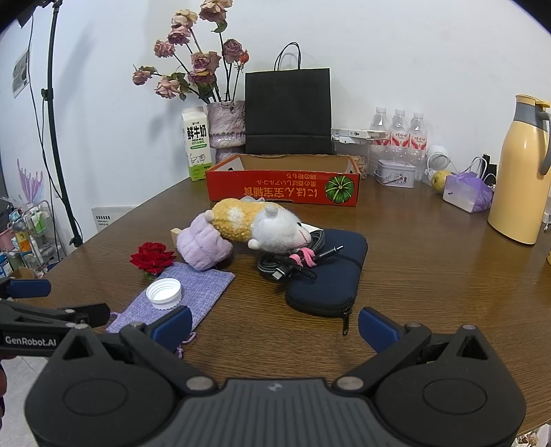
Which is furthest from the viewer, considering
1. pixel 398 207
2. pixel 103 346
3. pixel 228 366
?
pixel 398 207

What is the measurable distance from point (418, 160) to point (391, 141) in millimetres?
109

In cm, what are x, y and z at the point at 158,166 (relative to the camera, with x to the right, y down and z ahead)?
(-49.4, -34.1, 95.2)

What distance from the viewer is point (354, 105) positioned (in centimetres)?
69.4

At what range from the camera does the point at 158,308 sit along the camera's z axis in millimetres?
255

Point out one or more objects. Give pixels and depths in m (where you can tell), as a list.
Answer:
- coiled black cable (293, 261)
- dark zip case (327, 275): 0.263 m

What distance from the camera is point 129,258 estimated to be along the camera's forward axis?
0.36 m

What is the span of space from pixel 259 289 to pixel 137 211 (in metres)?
0.43

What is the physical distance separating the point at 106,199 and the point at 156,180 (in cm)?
38.4

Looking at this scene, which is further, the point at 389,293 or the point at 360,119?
the point at 360,119

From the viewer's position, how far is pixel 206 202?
22.39 inches

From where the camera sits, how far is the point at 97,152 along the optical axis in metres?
0.97

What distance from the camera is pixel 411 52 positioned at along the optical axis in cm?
54.5

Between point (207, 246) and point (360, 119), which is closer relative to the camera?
point (207, 246)

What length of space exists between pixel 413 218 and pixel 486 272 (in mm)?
201

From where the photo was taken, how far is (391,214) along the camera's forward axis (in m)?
0.48

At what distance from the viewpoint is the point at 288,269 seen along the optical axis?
25.8 cm

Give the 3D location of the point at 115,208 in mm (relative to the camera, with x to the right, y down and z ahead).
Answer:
(-815, -200, 1106)
